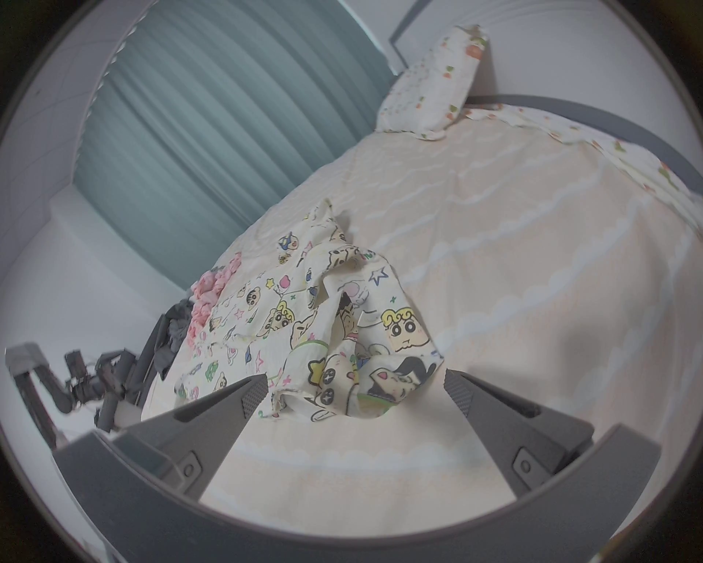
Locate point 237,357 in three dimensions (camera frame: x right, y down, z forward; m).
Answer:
(-0.184, 0.122, 0.267)

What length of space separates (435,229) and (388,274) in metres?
0.08

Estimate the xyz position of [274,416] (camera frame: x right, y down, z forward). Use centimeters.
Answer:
(-8.4, 14.6, 17.1)

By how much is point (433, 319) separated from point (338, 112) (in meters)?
1.53

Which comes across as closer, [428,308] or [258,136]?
[428,308]

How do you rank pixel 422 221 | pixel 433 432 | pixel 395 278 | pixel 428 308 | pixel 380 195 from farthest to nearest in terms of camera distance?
pixel 380 195 > pixel 422 221 > pixel 395 278 > pixel 428 308 > pixel 433 432

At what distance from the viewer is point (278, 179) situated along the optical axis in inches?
52.82

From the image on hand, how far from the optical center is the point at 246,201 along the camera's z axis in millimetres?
1430

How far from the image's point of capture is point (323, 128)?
3.685 ft

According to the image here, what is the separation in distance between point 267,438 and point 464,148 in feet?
1.81

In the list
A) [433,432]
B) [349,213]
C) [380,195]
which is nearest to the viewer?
[433,432]

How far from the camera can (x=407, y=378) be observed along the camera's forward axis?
118mm

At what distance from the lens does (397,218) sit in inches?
10.34

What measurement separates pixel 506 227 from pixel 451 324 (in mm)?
118

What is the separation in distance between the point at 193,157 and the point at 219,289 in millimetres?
1368

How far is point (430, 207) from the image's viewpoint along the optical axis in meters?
0.24

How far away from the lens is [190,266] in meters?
1.80

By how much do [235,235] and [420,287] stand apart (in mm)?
1932

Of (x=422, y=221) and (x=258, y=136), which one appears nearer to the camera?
(x=422, y=221)

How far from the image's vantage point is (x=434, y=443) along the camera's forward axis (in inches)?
3.70

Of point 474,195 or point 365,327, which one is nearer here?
point 365,327

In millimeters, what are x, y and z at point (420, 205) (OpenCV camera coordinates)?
(99, -108, 250)

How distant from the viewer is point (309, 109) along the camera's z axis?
40.03 inches
